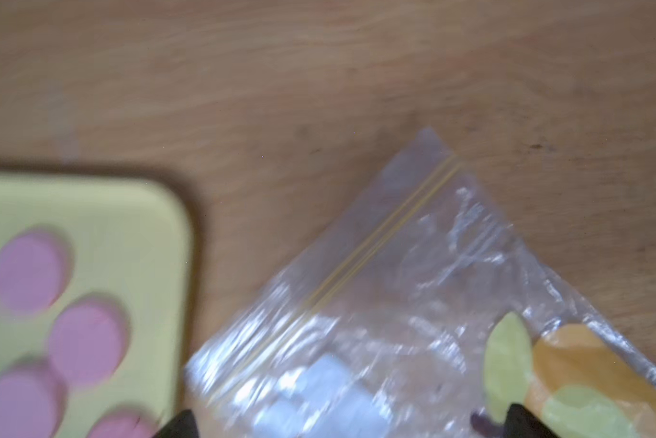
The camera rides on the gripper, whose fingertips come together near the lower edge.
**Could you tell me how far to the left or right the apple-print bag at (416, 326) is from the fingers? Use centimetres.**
Right: 4 cm

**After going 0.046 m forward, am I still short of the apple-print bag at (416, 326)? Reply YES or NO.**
YES

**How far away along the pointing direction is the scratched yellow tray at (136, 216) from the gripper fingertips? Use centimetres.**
Approximately 11 cm

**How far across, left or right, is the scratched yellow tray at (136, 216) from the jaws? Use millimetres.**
Left: 121 mm

